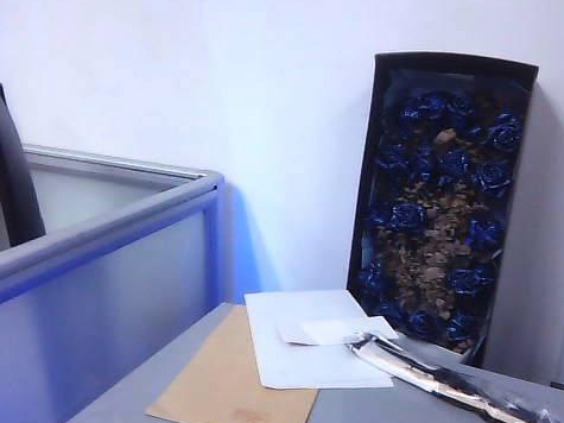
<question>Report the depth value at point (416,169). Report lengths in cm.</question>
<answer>Approximately 79 centimetres.</answer>
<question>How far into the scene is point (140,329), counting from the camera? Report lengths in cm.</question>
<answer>Approximately 84 centimetres.</answer>
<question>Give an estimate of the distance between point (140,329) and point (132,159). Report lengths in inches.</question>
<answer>Approximately 15 inches.</answer>
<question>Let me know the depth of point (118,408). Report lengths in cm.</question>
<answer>Approximately 51 centimetres.</answer>
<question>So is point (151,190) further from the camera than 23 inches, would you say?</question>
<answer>Yes.</answer>
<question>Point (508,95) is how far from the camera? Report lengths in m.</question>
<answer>Approximately 0.73 metres.</answer>
